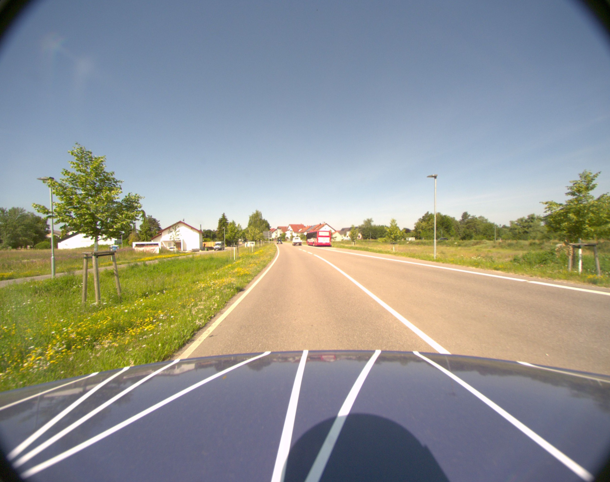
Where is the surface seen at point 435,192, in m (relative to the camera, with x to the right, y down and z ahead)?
(7.75, -3.06, 12.80)

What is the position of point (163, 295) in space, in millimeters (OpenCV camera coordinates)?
(-5430, 1987, 8172)

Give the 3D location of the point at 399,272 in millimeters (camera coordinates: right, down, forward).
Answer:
(4270, 1304, 9753)

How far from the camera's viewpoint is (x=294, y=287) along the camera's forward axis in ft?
25.1

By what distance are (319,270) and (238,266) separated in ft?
19.9

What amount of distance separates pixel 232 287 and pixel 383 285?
5017 mm

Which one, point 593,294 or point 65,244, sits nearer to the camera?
point 593,294

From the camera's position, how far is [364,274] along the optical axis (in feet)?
32.6

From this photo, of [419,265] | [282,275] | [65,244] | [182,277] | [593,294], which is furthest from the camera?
[65,244]

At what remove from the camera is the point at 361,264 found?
12.9 m

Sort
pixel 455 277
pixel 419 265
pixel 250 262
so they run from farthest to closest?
pixel 250 262 → pixel 419 265 → pixel 455 277

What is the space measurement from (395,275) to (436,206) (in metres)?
6.76

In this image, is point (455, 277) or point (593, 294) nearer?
point (593, 294)

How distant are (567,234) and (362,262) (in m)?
8.70

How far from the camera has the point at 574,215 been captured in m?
8.00

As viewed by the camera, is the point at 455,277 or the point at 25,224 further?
the point at 25,224

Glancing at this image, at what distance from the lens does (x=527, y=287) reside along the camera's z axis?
639cm

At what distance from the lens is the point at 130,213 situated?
6.50 m

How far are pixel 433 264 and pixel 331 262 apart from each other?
6.01 metres

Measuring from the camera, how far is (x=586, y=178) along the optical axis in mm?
7675

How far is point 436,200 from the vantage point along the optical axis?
42.3 ft

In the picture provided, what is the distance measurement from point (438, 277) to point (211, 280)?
937 cm

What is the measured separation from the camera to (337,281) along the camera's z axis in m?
8.38
